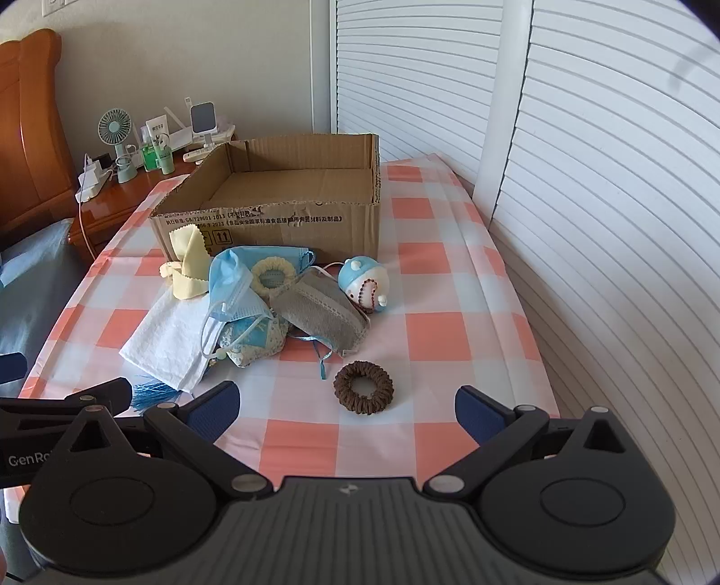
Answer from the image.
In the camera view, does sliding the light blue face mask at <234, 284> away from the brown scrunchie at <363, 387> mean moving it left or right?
left
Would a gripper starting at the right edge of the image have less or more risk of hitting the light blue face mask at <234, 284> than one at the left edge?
less
